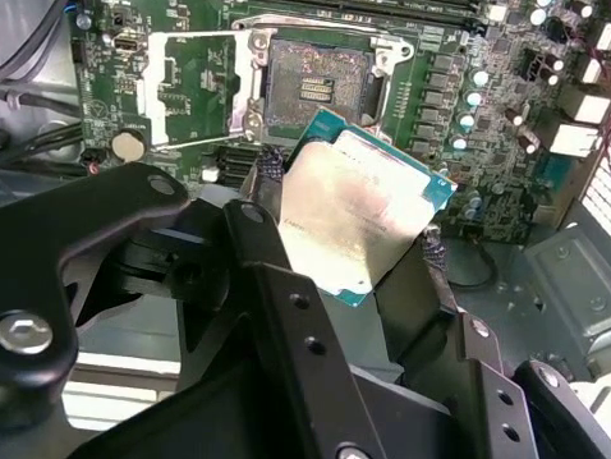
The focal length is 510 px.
depth to pixel column 4, row 171 = 344 mm
pixel column 355, row 224 z-depth = 143 mm
depth margin pixel column 482, row 232 over pixel column 494, row 340 = 241 mm
distance camera to pixel column 197, row 155 = 329 mm
closest to lens, pixel column 431, row 247 or pixel column 444, row 22 = Pixel column 431, row 247
dist pixel column 197, row 155 to pixel column 431, row 247 = 219 mm
